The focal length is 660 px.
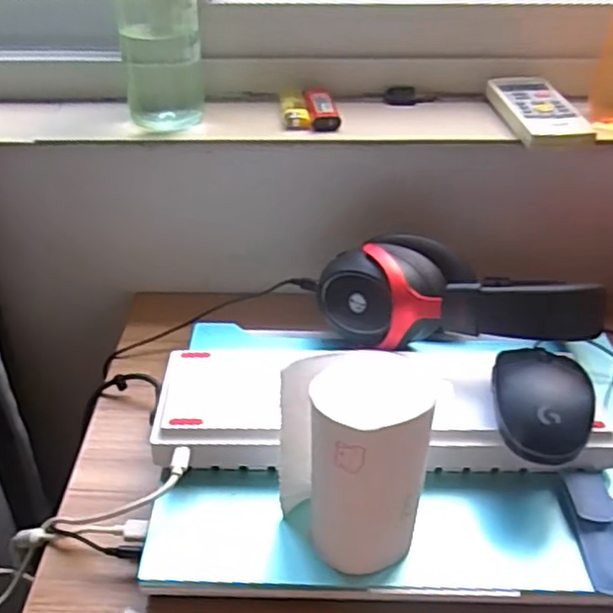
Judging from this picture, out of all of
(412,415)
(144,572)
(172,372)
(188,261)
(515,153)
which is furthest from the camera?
(188,261)

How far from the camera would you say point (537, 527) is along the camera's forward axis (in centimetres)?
42.6

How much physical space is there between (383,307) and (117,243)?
0.29 metres

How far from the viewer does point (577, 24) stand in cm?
59.1

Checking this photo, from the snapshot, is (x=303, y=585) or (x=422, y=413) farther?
(x=303, y=585)

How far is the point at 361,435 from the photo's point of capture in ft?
1.06

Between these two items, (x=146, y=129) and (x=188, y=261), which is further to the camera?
(x=188, y=261)

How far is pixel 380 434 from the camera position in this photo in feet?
1.06

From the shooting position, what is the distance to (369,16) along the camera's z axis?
624mm

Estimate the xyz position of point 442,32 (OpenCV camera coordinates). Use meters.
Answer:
(0.125, -0.252, 0.626)

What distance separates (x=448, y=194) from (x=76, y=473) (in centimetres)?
38.3

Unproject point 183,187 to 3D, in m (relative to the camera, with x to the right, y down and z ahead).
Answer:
(-0.116, -0.112, 0.624)

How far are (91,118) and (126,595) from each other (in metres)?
0.44

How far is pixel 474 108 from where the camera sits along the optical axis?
63.2 cm

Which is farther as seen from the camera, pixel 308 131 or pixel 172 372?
pixel 308 131

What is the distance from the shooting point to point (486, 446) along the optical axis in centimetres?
43.7

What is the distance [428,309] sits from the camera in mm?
474

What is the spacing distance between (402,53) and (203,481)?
0.44 meters

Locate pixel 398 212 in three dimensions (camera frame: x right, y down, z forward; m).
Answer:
(0.083, -0.085, 0.608)

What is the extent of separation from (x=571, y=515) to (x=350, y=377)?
0.596ft

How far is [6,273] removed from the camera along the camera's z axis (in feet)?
2.14

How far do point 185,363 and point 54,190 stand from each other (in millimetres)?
245

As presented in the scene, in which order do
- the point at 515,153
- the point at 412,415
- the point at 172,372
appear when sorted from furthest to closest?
the point at 515,153 > the point at 172,372 > the point at 412,415
